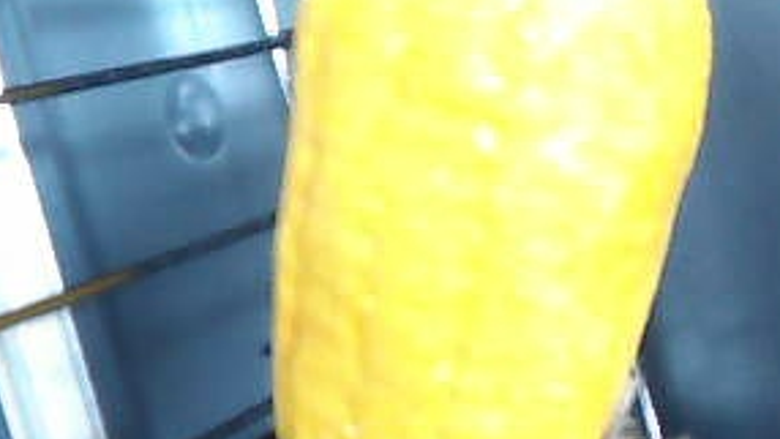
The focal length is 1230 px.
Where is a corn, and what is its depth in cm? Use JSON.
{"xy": [503, 39], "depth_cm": 9.6}
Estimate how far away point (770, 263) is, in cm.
31.7
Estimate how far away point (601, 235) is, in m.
0.102
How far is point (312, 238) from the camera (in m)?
0.106
